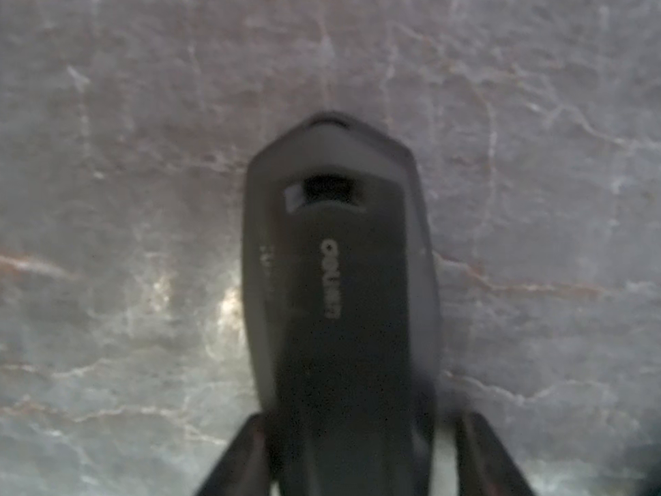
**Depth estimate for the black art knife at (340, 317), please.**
7.4 cm.

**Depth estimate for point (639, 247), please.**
8.0 cm.

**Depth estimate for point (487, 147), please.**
7.7 cm.

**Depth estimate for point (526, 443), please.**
9.8 cm.

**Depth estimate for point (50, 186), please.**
8.8 cm.

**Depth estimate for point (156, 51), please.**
7.6 cm.

